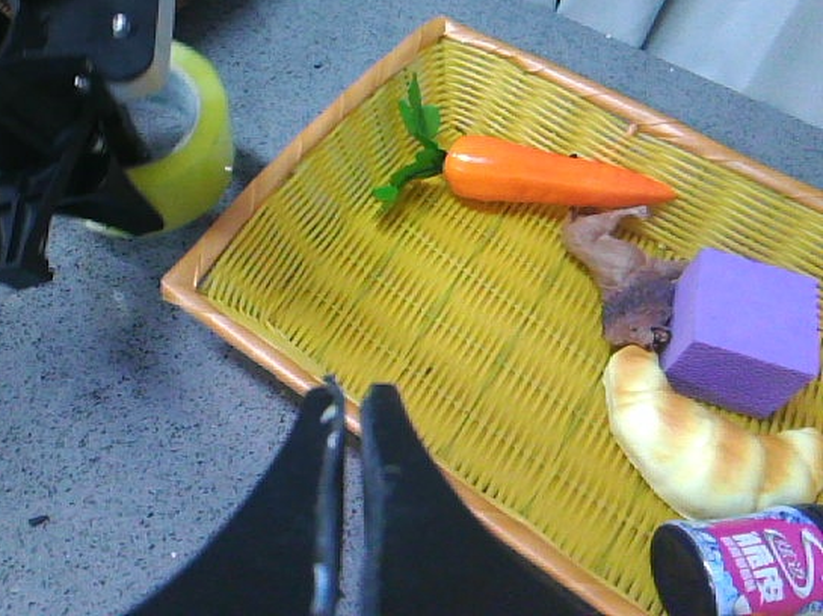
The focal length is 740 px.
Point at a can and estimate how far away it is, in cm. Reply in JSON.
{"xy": [740, 562], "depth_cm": 31.0}
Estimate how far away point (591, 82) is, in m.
0.476
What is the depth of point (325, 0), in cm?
62.5
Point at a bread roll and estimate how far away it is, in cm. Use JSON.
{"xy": [702, 443], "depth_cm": 35.5}
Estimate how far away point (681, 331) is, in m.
0.394
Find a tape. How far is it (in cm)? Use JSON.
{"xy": [186, 148], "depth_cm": 38.7}
